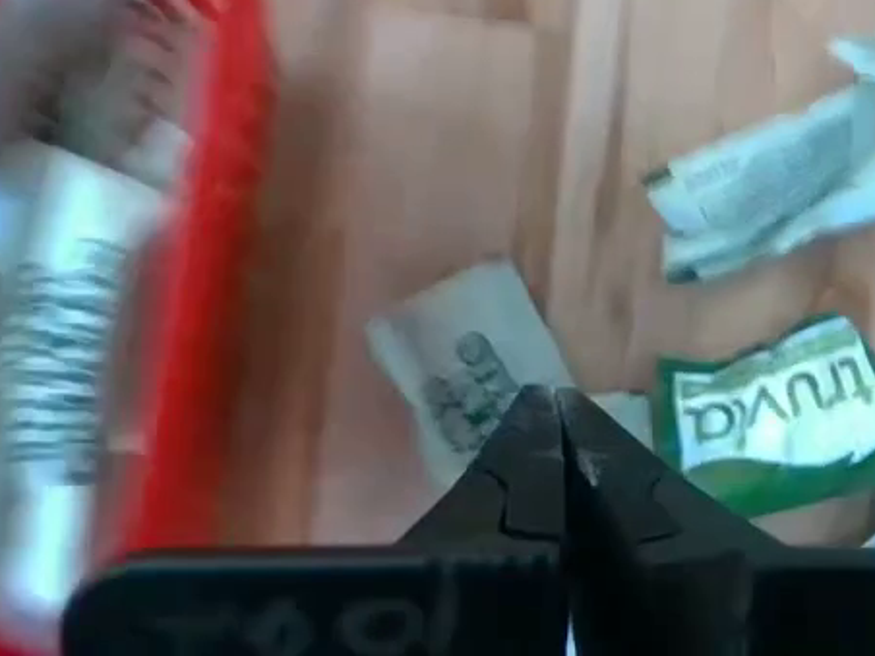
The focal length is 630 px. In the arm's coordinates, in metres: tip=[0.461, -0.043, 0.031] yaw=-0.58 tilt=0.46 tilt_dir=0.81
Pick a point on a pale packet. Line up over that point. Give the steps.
Pale packet: at (457, 364)
Spot straight below the gripper: (540, 416)
Gap right in the image ≈ -0.018 m
Gap up in the image ≈ 0.011 m
Image right, in the arm's axes = (cos(yaw), sin(yaw)) = (cos(-0.58), sin(-0.58)) = (0.836, -0.548)
Image up, in the arm's axes = (-sin(yaw), cos(yaw)) = (0.548, 0.836)
Move = gap right × image right + gap up × image up = -0.018 × (0.836, -0.548) + 0.011 × (0.548, 0.836) = (-0.009, 0.019) m
Target = tip + move = (0.461, -0.043) + (-0.009, 0.019) = (0.452, -0.024) m
Length of the move = √((-0.009)² + 0.019²) = 0.021 m
Lined up before the move (within 0.02 m)? 0.021 ≥ 0.02, so no
